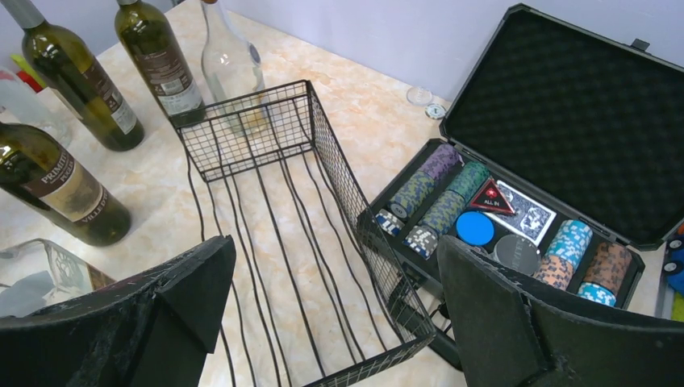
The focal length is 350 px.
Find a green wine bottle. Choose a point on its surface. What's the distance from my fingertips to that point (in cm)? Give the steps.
Where the fingertips would meet: pixel (332, 244), depth ≈ 14.9 cm
Green wine bottle: pixel (141, 23), depth ≈ 48.1 cm
Ahead = object depth - fingertip depth = 48.1 - 14.9 = 33.2 cm
Right of the fingertips ≈ -27.6 cm
Down from the fingertips ≈ -26.1 cm
Straight-line distance = sqrt(ahead^2 + right^2 + down^2) = sqrt(33.2^2 + (-27.6)^2 + (-26.1)^2) = 50.5 cm
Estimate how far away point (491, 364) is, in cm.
9.6
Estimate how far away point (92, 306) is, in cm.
7.5
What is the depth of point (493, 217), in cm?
48.2
